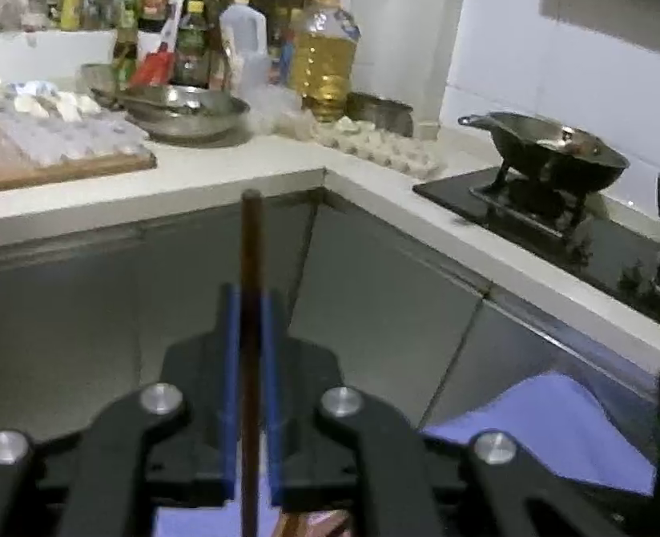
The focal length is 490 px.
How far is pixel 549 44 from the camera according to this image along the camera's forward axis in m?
1.062

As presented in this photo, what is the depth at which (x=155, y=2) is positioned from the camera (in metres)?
1.038

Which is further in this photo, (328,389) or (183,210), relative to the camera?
(183,210)

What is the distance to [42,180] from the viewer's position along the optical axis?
594mm

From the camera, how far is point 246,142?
3.093 feet

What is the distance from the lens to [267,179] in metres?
0.827

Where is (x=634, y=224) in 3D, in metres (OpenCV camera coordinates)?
(0.729, -0.072, 1.012)

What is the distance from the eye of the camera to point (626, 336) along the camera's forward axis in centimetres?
62.5

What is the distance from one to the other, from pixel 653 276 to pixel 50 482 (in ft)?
3.162

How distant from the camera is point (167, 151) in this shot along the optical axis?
81.1cm

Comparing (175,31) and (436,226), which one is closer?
(436,226)

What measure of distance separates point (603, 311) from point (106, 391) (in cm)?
81.8

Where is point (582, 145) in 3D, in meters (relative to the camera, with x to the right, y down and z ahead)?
(0.555, -0.238, 0.948)

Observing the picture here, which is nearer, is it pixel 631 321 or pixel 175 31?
pixel 631 321

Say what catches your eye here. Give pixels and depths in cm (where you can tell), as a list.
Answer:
- dark brown chopstick (253,244)
- wok (544,154): 79.1 cm

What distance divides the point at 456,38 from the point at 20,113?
1092mm

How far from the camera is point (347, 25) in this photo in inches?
39.49

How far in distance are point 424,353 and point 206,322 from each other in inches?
15.88
